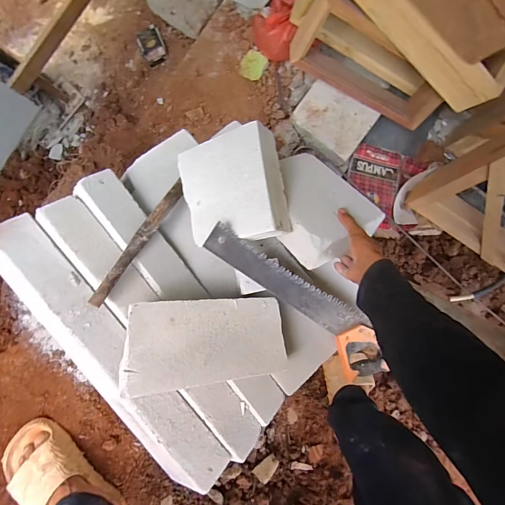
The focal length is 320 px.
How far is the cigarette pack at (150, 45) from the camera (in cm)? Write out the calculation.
Edges: (144, 29), (159, 63)
Real size ≈ 11.9 cm
Size in pixels = √((159 − 144)² + (63 − 29)²) = 37 px
Distance from the camera = focal length × real size / size in pixels = 320 × 11.9 / 37 = 102.9 cm
